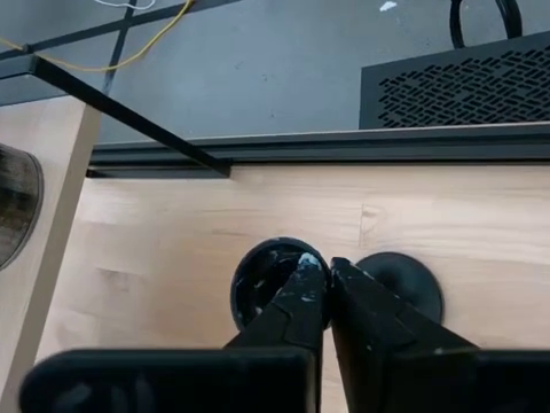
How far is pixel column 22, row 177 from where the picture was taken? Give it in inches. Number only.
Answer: 8.1
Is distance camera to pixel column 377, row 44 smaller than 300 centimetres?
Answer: Yes
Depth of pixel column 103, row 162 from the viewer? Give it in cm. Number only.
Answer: 40.2
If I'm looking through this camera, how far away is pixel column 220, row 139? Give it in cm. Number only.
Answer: 33.3
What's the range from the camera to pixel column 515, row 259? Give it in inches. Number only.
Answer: 8.7
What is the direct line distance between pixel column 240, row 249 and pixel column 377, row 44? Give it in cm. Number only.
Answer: 123.7
